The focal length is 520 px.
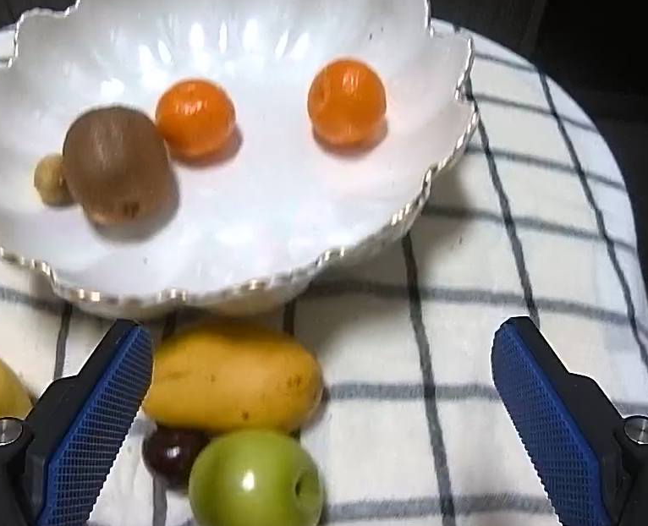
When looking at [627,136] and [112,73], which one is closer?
[112,73]

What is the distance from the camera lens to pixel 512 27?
2.775ft

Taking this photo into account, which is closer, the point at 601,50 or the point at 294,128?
the point at 294,128

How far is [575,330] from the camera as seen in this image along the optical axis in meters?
0.242

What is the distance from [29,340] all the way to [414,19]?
0.286 m

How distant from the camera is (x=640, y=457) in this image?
70mm

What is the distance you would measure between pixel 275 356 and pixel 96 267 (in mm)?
106

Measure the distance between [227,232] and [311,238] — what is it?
0.044 m

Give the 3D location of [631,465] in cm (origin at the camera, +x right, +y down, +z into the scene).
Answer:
(5.0, 3.5, 7.1)

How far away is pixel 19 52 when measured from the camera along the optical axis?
27.0 cm

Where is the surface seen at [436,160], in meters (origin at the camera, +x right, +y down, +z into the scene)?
(0.051, -0.046, 0.232)

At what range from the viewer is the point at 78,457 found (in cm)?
8.0

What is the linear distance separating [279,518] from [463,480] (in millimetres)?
84

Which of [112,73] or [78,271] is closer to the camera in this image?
[78,271]

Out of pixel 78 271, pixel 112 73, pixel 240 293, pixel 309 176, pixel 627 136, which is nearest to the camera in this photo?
pixel 240 293

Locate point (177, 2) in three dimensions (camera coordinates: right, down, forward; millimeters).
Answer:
(-107, -184, 330)

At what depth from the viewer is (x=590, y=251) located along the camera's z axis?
0.883 feet

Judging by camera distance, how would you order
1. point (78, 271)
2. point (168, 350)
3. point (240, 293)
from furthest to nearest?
point (78, 271), point (168, 350), point (240, 293)

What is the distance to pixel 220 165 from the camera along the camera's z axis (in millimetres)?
290

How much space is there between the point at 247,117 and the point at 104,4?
13.8cm

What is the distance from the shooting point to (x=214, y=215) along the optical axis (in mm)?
271

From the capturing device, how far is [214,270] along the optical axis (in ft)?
0.826

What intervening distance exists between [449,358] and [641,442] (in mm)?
165
